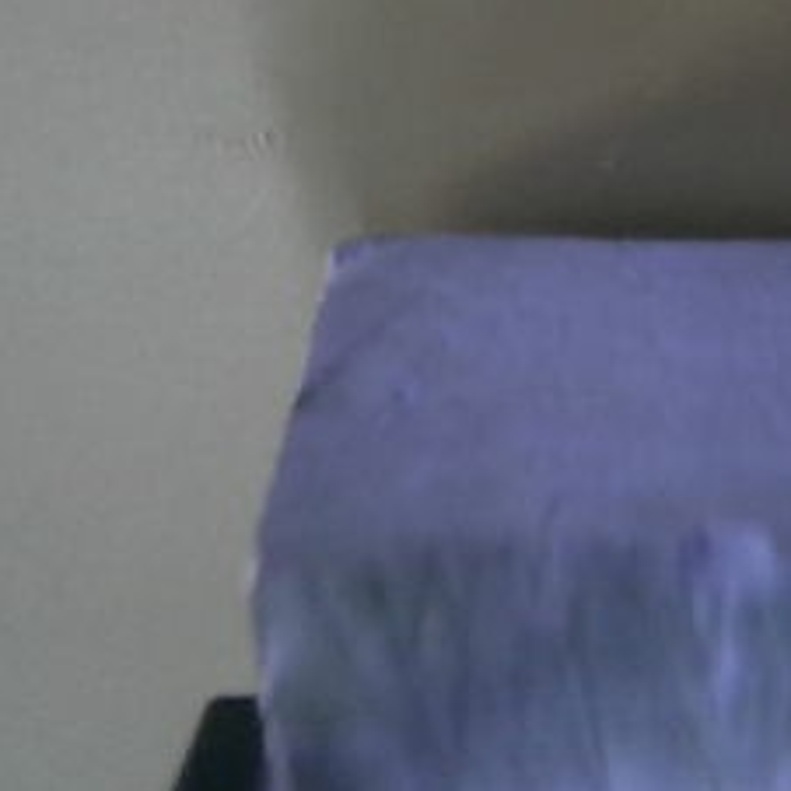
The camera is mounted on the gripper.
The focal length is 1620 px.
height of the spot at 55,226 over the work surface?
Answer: Its height is 0.0 in.
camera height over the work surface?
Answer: The camera is at 6.2 in.
